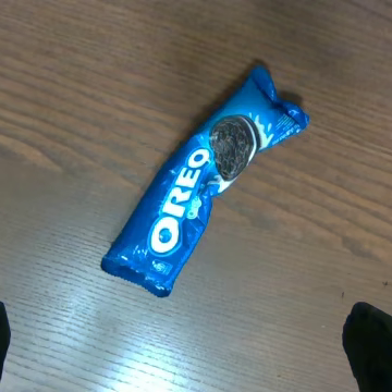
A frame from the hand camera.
Ignoring left-right and up-down, how far ahead of the fingers along the gripper's pointing direction is the blue Oreo biscuit wrapper located at (203, 178)?
Around 17.4cm
Do I correct left or right to get aligned with the blue Oreo biscuit wrapper located at (203, 178)?
Right
